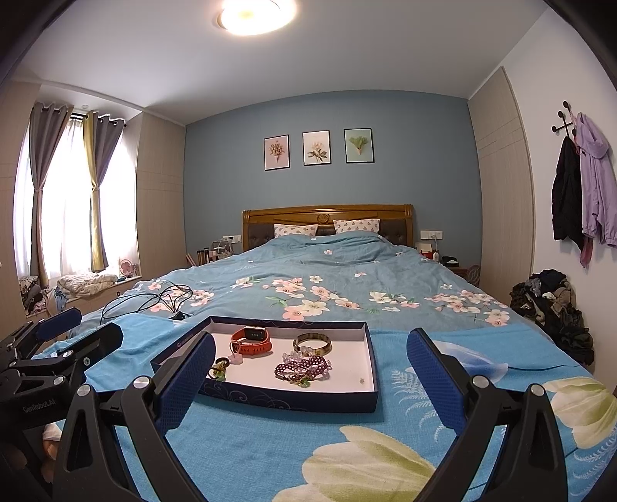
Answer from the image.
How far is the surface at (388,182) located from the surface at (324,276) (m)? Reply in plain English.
Estimated: 1.64 meters.
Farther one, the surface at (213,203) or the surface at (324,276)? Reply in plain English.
The surface at (213,203) is further.
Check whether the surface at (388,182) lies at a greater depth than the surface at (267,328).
Yes
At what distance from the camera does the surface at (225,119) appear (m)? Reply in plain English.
It's 2.44 meters away.
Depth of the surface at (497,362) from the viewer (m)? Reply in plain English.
I'd say 0.25 meters.
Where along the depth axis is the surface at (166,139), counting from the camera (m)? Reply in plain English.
2.24 meters.
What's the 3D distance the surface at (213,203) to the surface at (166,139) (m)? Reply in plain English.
1.10 meters
